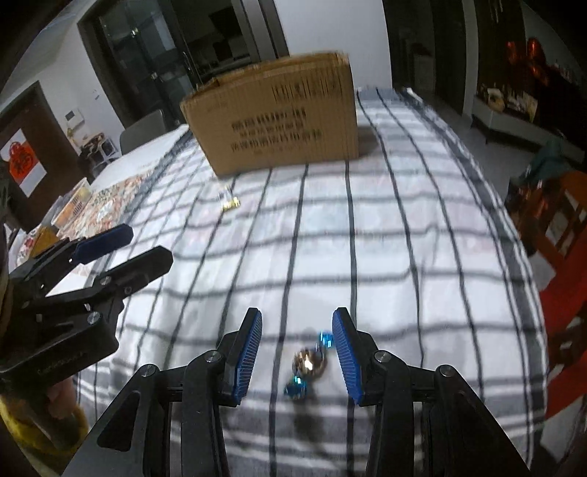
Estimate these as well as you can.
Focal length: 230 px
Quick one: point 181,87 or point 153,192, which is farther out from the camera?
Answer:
point 181,87
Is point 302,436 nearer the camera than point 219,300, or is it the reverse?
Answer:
point 302,436
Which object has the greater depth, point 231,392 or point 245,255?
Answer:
point 245,255
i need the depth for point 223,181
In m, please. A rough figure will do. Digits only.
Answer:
0.35
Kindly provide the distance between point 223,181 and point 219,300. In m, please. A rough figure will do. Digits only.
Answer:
0.21
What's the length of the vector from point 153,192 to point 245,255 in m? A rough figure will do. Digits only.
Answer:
0.33
